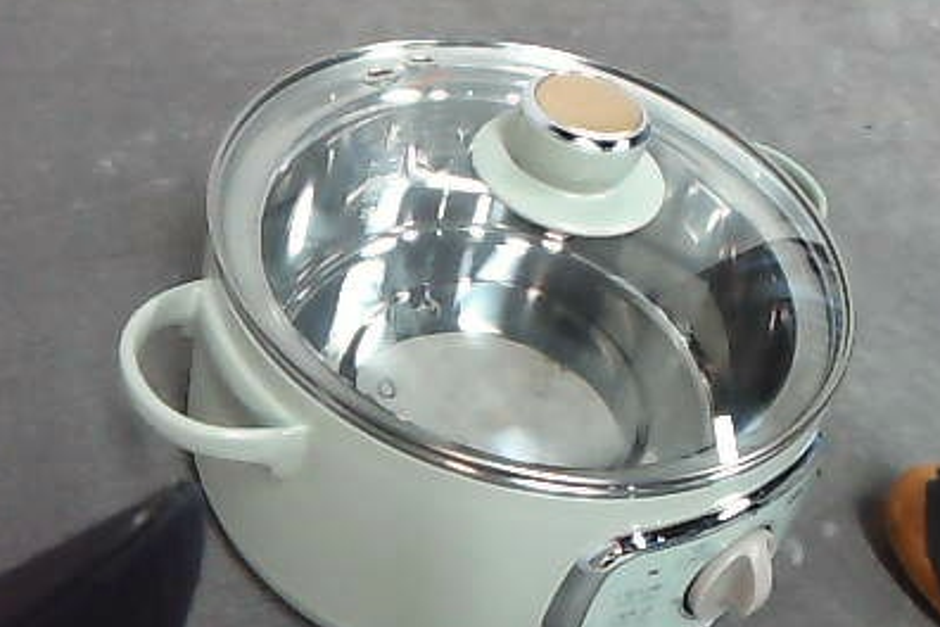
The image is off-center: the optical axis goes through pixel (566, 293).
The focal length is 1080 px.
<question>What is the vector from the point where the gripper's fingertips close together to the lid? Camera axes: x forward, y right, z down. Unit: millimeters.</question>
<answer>(375, -19, -40)</answer>
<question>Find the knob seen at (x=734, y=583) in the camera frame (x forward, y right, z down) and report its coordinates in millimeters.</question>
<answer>(367, 58, 98)</answer>
